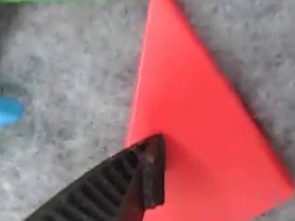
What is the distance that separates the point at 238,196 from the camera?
5.12 inches

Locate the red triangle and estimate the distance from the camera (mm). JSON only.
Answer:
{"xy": [195, 135], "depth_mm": 123}

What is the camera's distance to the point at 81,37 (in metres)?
0.12

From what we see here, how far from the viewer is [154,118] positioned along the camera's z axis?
12.2 centimetres

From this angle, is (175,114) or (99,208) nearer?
(99,208)

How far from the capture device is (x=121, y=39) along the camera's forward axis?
114 mm

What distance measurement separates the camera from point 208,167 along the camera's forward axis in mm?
127

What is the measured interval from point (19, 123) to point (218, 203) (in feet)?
0.20

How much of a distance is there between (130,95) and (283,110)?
0.134 feet

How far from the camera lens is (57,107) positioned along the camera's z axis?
12.4 centimetres

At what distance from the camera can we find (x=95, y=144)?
12.8 cm

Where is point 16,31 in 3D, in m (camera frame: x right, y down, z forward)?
(-0.033, -0.020, 0.115)

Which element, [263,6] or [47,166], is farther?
[47,166]

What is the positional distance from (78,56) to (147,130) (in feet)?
0.09

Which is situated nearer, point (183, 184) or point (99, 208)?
point (99, 208)

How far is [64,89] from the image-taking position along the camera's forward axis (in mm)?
121

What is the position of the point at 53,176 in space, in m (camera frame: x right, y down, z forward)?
(-0.026, 0.018, 0.133)

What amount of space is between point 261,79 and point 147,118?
0.03 meters
